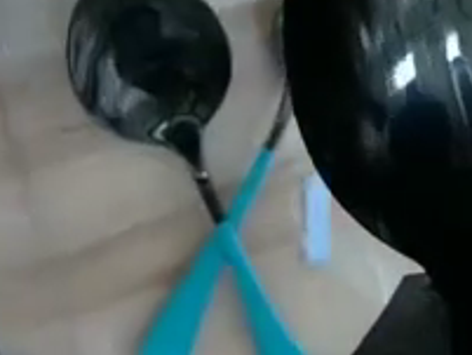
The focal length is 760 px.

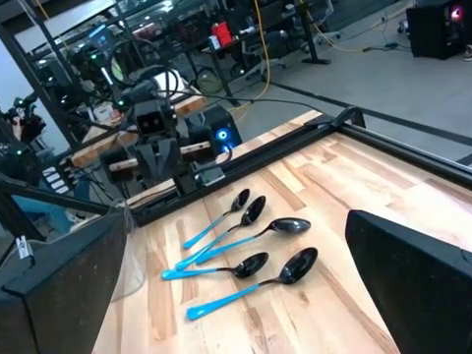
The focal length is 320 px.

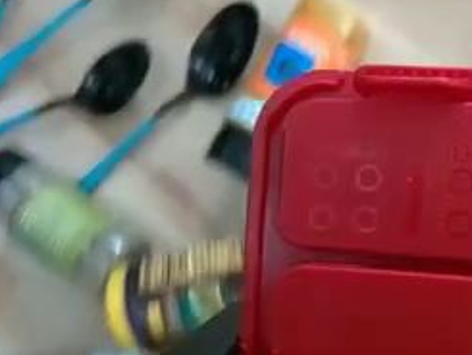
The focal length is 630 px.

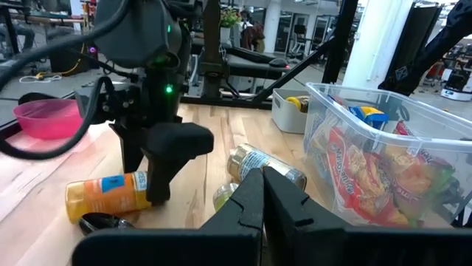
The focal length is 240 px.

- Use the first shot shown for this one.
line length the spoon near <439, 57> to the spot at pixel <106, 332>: 20.4 centimeters.
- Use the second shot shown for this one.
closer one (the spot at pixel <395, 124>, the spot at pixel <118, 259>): The spot at pixel <118, 259>.
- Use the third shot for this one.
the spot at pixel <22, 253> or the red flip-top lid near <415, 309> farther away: The spot at pixel <22, 253>.
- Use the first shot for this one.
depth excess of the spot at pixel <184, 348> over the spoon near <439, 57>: 19.3 centimeters.
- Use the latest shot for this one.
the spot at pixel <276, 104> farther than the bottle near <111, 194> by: 38.3 centimeters.
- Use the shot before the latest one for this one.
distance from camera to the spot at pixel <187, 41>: 42.5 centimeters.
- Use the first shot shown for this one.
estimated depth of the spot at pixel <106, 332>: 27.2 centimeters.
